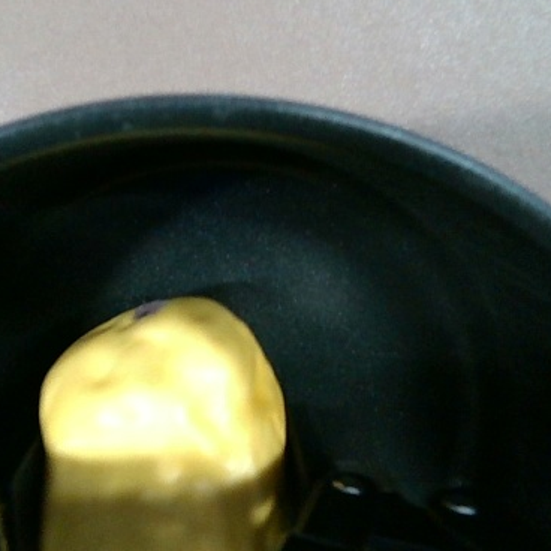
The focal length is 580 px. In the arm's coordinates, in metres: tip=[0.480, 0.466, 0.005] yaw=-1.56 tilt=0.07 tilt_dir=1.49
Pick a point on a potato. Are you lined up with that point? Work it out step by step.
Potato: pixel (162, 433)
Spot straight below the gripper: (172, 428)
Error right in the image ≈ 0.004 m
Error up in the image ≈ 0.020 m
Image right, in the arm's axes = (cos(yaw), sin(yaw)) = (cos(-1.56), sin(-1.56)) = (0.011, -1.000)
Image up, in the arm's axes = (-sin(yaw), cos(yaw)) = (1.000, 0.011)
Move = error right × image right + error up × image up = 0.004 × (0.011, -1.000) + 0.020 × (1.000, 0.011) = (0.020, -0.004) m
New position = tip + move = (0.480, 0.466) + (0.020, -0.004) = (0.500, 0.462) m
Length of the move = √(0.020² + (-0.004)²) = 0.02040 m
Lined up (within 0.02 m)? 0.02040 ≥ 0.02, so no
